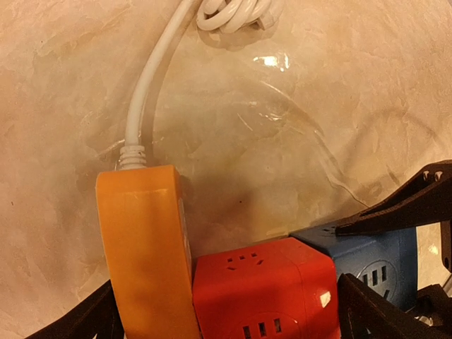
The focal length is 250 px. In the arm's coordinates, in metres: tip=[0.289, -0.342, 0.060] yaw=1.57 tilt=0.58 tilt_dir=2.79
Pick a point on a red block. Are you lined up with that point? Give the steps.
Red block: pixel (272, 289)
Where the gripper would land: (229, 293)
Error right in the image ≈ 0.014 m
Error up in the image ≈ 0.004 m
Image right, in the arm's axes = (cos(yaw), sin(yaw)) = (cos(1.57), sin(1.57)) = (0.001, 1.000)
Image up, in the arm's axes = (-sin(yaw), cos(yaw)) = (-1.000, 0.001)
Move = error right * image right + error up * image up = 0.014 * (0.001, 1.000) + 0.004 * (-1.000, 0.001) = (-0.004, 0.014) m
Goal = tip + move = (0.289, -0.342) + (-0.004, 0.014) = (0.285, -0.328) m
Length of the move = sqrt((-0.004)^2 + 0.014^2) = 0.015 m
Lined up (within 0.02 m)? 0.015 < 0.02, so yes
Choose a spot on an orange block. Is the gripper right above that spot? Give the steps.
Orange block: pixel (140, 207)
Where the gripper would land: (229, 293)
Error right in the image ≈ -0.033 m
Error up in the image ≈ 0.037 m
Image right, in the arm's axes = (cos(yaw), sin(yaw)) = (cos(1.57), sin(1.57)) = (0.001, 1.000)
Image up, in the arm's axes = (-sin(yaw), cos(yaw)) = (-1.000, 0.001)
Move = error right * image right + error up * image up = -0.033 * (0.001, 1.000) + 0.037 * (-1.000, 0.001) = (-0.037, -0.033) m
Goal = tip + move = (0.289, -0.342) + (-0.037, -0.033) = (0.252, -0.375) m
Length of the move = sqrt((-0.037)^2 + (-0.033)^2) = 0.050 m
Lined up (within 0.02 m)? 0.050 >= 0.02, so no
